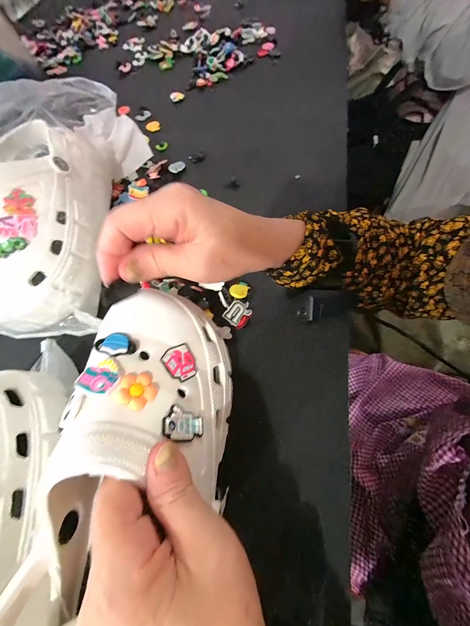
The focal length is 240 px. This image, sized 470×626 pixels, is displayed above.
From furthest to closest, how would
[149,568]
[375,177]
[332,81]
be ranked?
1. [332,81]
2. [375,177]
3. [149,568]

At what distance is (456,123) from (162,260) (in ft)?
2.404

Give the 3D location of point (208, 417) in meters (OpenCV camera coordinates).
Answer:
(-0.019, 0.075, 0.174)

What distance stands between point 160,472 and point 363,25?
1435 mm

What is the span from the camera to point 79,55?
23.58 inches

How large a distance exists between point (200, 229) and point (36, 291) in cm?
19.7

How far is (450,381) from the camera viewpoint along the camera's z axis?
1.344ft

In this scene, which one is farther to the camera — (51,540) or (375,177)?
(375,177)

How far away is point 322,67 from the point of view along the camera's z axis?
3.281ft

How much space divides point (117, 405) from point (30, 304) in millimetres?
169

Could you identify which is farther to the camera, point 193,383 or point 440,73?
point 440,73

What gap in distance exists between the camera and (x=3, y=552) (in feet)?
0.489

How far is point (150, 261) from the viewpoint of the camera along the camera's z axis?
156mm

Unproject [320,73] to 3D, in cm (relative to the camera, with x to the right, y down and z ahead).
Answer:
(36.4, -102.1, 102.7)

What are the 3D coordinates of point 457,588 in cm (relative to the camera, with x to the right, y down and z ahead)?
(17.4, 21.6, 18.9)

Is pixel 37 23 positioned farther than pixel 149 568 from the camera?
Yes

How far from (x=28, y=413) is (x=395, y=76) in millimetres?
991

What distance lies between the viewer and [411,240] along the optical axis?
0.838ft

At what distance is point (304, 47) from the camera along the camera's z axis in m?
1.043

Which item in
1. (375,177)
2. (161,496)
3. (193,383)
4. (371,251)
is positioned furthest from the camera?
(375,177)

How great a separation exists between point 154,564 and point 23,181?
1.073ft

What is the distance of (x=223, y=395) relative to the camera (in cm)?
19.6

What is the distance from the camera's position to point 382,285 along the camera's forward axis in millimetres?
250
